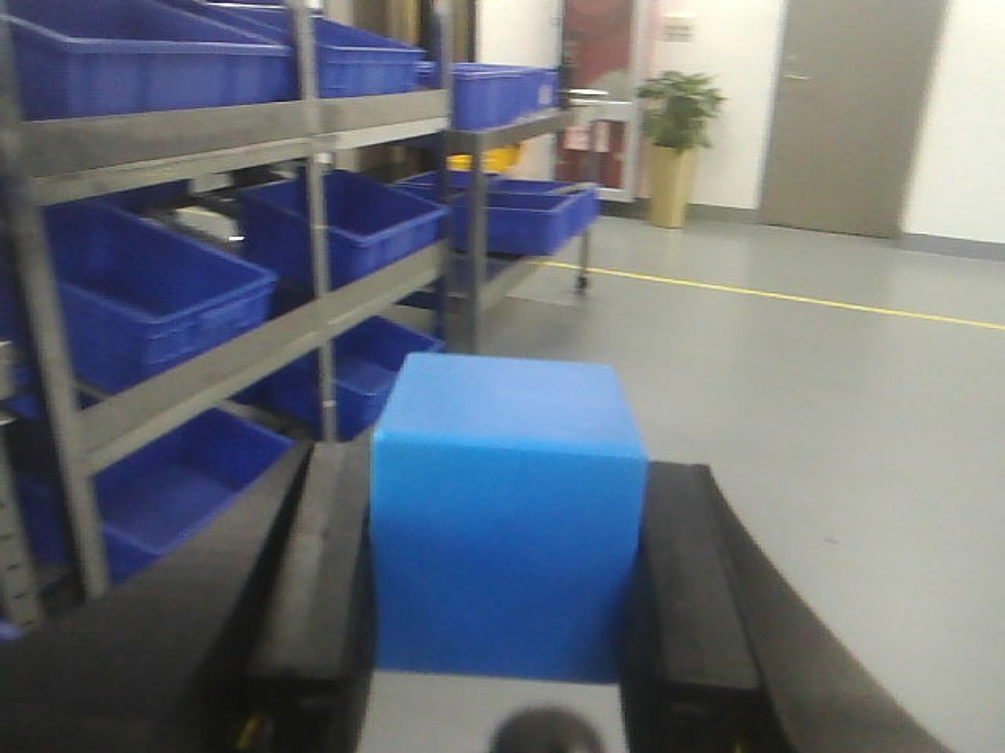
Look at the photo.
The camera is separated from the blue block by 9 centimetres.
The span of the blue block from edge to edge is 3 centimetres.
